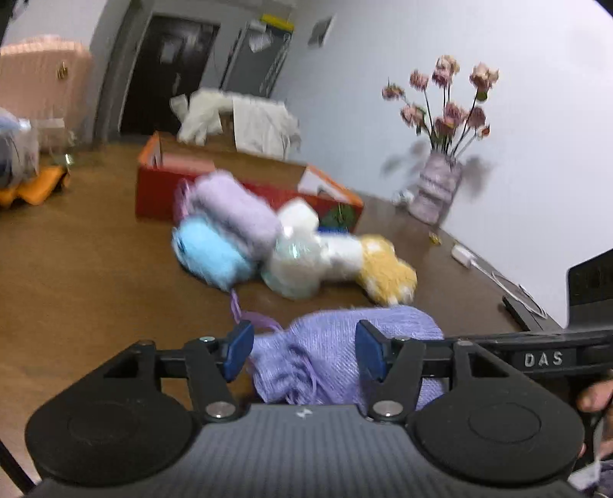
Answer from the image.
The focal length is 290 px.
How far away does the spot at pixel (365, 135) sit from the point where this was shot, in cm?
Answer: Somewhere near 137.5 cm.
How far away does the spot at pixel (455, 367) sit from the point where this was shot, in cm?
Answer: Somewhere near 7.7 cm.
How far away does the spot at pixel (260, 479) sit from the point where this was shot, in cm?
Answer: Somewhere near 3.7 cm.
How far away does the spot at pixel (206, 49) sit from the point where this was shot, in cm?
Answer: Somewhere near 349.7 cm.
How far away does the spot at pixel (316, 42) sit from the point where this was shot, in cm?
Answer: Somewhere near 196.9 cm.
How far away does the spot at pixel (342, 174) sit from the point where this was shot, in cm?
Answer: Somewhere near 153.6 cm.
